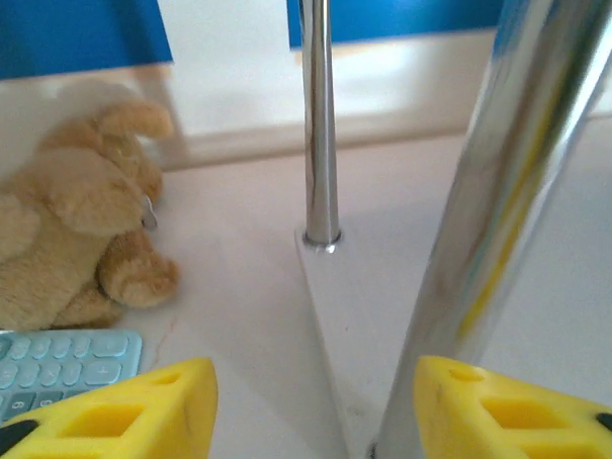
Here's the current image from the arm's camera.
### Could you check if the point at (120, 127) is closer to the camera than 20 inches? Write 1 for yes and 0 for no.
1

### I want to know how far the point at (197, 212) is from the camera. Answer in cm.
43.0 centimetres

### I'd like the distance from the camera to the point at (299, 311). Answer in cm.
33.2 centimetres

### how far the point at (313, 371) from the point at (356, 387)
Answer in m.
0.082 metres

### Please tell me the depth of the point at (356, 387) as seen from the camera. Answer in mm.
216 millimetres

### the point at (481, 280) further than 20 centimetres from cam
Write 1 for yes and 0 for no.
0

